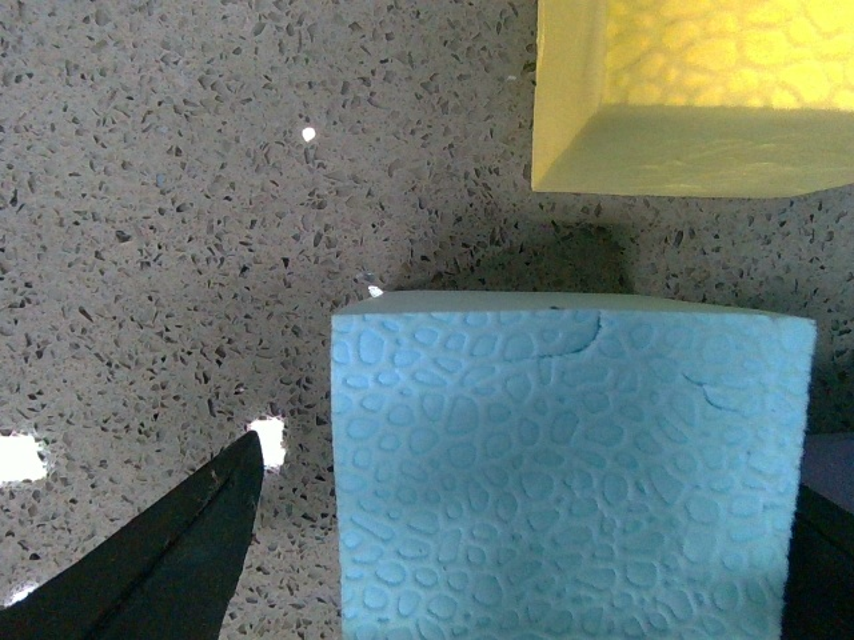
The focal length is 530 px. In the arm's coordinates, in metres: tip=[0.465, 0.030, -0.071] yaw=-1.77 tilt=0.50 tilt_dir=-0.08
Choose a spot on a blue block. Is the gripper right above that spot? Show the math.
Blue block: at (567, 466)
Where the gripper would land: (469, 445)
Error right in the picture ≈ 0.012 m
Error up in the picture ≈ 0.006 m (as if seen from straight overhead; perspective puts the point's pixel below the landing spot)
Picture right, in the arm's axes = (cos(yaw), sin(yaw)) = (cos(-1.77), sin(-1.77)) = (-0.198, -0.980)
Picture up, in the arm's axes = (-sin(yaw), cos(yaw)) = (0.980, -0.198)
Move = error right × picture right + error up × picture up = 0.012 × (-0.198, -0.980) + 0.006 × (0.980, -0.198) = (0.004, -0.013) m
Goal = tip + move = (0.465, 0.030) + (0.004, -0.013) = (0.469, 0.017) m
Distance to move = √(0.004² + (-0.013)²) = 0.014 m
Lined up (within 0.02 m)? 0.014 < 0.02, so yes
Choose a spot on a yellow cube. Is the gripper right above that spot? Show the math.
Yellow cube: at (669, 96)
Where the gripper would land: (469, 445)
Error right in the picture ≈ 0.022 m
Error up in the picture ≈ 0.049 m
Picture right, in the arm's axes = (cos(yaw), sin(yaw)) = (cos(-1.77), sin(-1.77)) = (-0.198, -0.980)
Picture up, in the arm's axes = (-sin(yaw), cos(yaw)) = (0.980, -0.198)
Move = error right × picture right + error up × picture up = 0.022 × (-0.198, -0.980) + 0.049 × (0.980, -0.198) = (0.044, -0.031) m
Goal = tip + move = (0.465, 0.030) + (0.044, -0.031) = (0.509, -0.001) m
Distance to move = √(0.044² + (-0.031)²) = 0.054 m
Lined up (within 0.02 m)? 0.054 ≥ 0.02, so no
